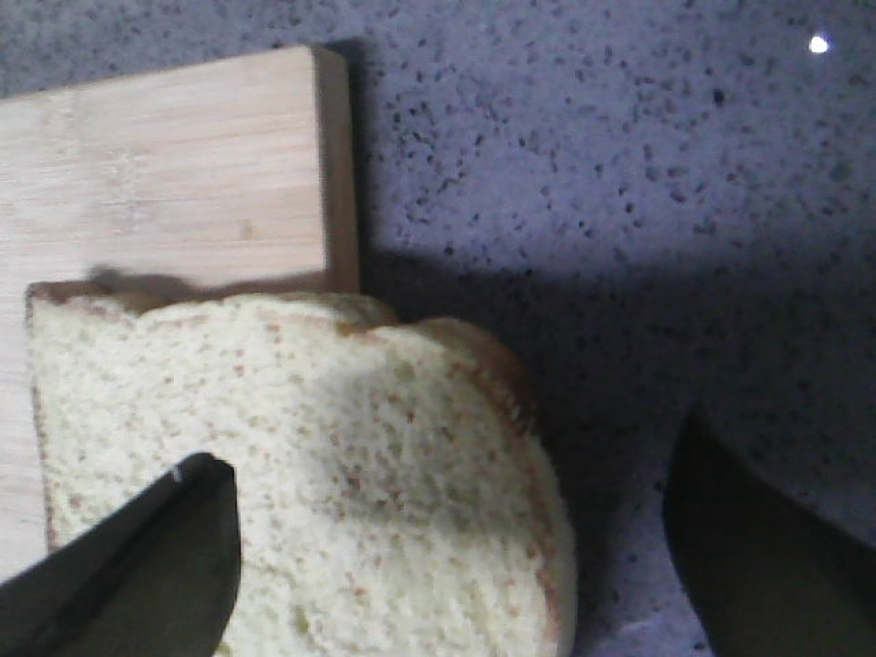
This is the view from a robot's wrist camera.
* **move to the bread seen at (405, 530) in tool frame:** Left: 9 millimetres, down: 26 millimetres, forward: 24 millimetres.
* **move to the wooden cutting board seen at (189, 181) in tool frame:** Left: 68 millimetres, up: 41 millimetres, forward: 80 millimetres.
